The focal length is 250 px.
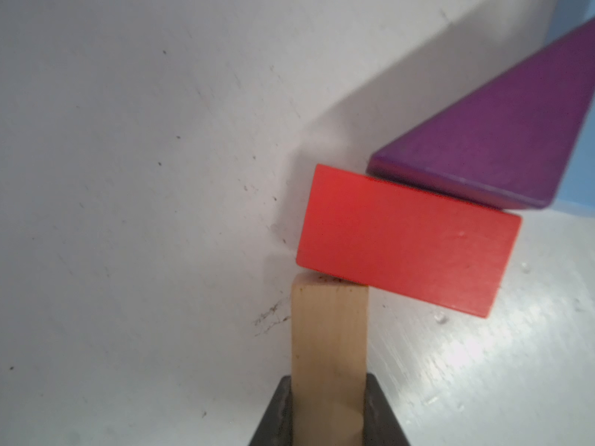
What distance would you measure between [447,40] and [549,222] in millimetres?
61

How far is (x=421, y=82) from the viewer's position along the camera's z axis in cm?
7.7

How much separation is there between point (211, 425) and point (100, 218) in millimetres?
90

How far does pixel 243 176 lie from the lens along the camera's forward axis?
0.090 metres

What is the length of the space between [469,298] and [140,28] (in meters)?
0.134

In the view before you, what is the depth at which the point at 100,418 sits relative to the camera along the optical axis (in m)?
0.110

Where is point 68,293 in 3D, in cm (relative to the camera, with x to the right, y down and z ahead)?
(-9.5, 2.8, 10.6)

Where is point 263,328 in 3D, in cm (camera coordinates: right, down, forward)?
(-1.3, 3.8, 9.4)

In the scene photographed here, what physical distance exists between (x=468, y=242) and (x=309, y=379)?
0.201ft

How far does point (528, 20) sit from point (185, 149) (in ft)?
0.369

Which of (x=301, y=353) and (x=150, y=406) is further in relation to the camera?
(x=150, y=406)

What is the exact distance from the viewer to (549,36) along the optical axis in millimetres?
71

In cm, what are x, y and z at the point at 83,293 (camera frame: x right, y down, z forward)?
(-8.8, 2.7, 10.5)

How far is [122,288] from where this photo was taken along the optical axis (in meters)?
0.102

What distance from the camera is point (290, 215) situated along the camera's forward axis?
0.290 ft

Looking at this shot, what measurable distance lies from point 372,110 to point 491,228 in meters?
0.047

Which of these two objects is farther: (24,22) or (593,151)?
(24,22)

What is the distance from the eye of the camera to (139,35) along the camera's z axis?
91mm

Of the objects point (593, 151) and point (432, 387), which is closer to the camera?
point (593, 151)

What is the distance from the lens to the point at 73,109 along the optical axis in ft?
0.320

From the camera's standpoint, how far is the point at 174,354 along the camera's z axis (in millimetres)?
101
